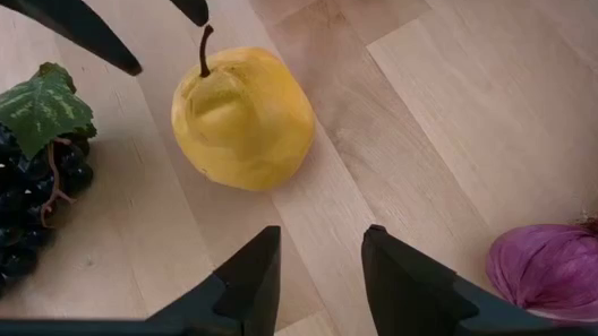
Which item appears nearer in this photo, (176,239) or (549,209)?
(549,209)

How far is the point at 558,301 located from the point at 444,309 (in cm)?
11.7

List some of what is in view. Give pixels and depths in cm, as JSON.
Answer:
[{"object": "yellow pear-shaped fruit", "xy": [242, 115], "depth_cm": 16.8}]

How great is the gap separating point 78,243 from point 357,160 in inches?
7.12

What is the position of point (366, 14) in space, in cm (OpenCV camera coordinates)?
(4.3, -9.8, 23.6)

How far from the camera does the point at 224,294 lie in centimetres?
6.2

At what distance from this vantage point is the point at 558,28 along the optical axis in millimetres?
213

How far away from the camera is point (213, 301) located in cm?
6.0

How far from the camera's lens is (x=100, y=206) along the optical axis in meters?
0.23

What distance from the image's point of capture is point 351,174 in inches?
8.24

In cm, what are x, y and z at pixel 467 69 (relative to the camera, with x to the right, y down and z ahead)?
(9.8, -5.7, 21.5)

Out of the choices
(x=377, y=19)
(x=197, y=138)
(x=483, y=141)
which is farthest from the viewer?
(x=377, y=19)

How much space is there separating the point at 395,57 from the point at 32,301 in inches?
10.66

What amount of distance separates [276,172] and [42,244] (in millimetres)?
159

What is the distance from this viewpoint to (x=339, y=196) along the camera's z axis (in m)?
0.21

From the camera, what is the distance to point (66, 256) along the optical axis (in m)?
0.22

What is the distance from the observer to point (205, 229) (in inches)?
8.42
